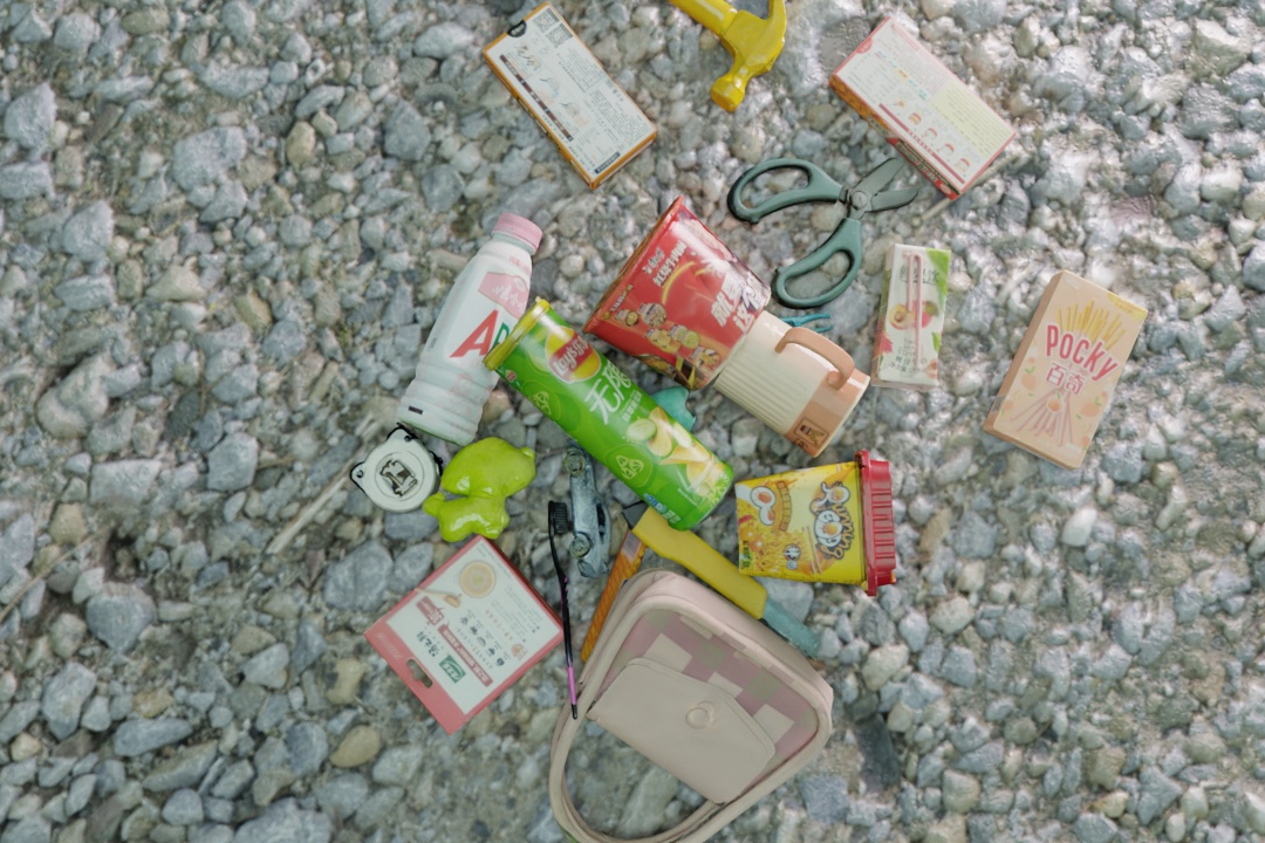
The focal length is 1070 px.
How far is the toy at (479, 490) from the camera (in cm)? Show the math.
Edges: (506, 441), (448, 542)
True size across the view ~ 9.7 cm
Apparent size = sqrt((506 - 448)**2 + (542 - 441)**2) = 116 px
Depth = focal length * true size / apparent size = 1070 * 9.7 / 116 = 89.5 cm
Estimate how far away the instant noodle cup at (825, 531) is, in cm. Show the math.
Edges: (737, 522), (893, 522)
True size across the view ~ 13.0 cm
Apparent size = 893 - 737 = 156 px
Depth = focal length * true size / apparent size = 1070 * 13.0 / 156 = 89.2 cm
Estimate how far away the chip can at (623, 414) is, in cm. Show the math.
Edges: (512, 330), (715, 508)
True size across the view ~ 21.8 cm
Apparent size = sqrt((715 - 512)**2 + (508 - 330)**2) = 270 px
Depth = focal length * true size / apparent size = 1070 * 21.8 / 270 = 86.4 cm
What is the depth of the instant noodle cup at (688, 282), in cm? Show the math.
Edges: (683, 199), (588, 333)
True size across the view ~ 13.5 cm
Apparent size = sqrt((683 - 588)**2 + (333 - 199)**2) = 164 px
Depth = focal length * true size / apparent size = 1070 * 13.5 / 164 = 88.1 cm
